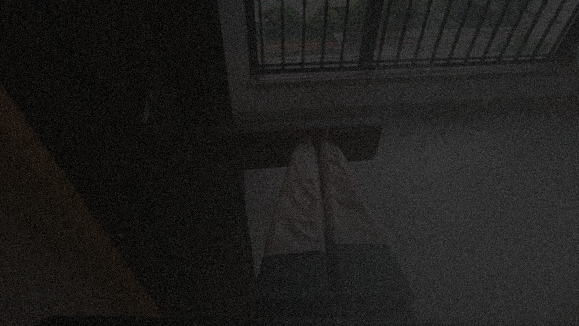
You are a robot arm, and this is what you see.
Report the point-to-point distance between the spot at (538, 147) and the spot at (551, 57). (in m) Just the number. 0.88
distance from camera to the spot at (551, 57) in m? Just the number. 2.22
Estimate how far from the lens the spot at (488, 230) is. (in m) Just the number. 1.44
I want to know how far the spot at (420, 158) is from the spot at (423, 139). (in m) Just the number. 0.19
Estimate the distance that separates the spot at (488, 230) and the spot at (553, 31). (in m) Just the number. 1.74
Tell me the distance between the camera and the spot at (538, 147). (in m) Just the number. 1.89
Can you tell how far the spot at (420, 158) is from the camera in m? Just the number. 1.79
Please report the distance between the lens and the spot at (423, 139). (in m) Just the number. 1.91
